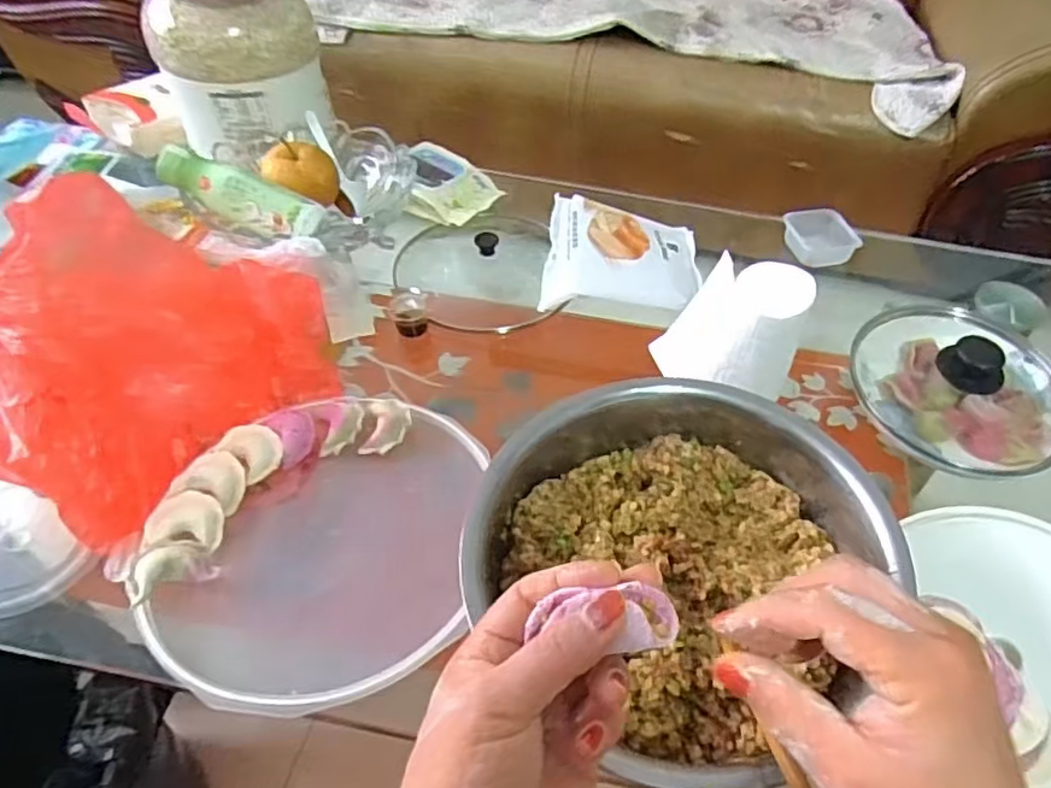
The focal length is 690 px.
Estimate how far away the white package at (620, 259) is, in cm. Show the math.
Endpoints: (540, 281), (703, 281)
Physical size: about 17.5 cm
Size in the image = 703 - 540 = 163 px
Distance = focal length * physical size / size in the image = 690 * 17.5 / 163 = 74.1 cm
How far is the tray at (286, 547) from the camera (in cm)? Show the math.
Endpoints: (124, 582), (460, 579)
Physical size: about 26.3 cm
Size in the image = sqrt((460 - 124)^2 + (582 - 579)^2) = 336 px
Distance = focal length * physical size / size in the image = 690 * 26.3 / 336 = 54.0 cm
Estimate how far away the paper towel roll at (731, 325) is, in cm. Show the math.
Endpoints: (649, 345), (788, 376)
Physical size: about 13.4 cm
Size in the image = sqrt((788 - 649)^2 + (376 - 345)^2) = 142 px
Distance = focal length * physical size / size in the image = 690 * 13.4 / 142 = 65.1 cm
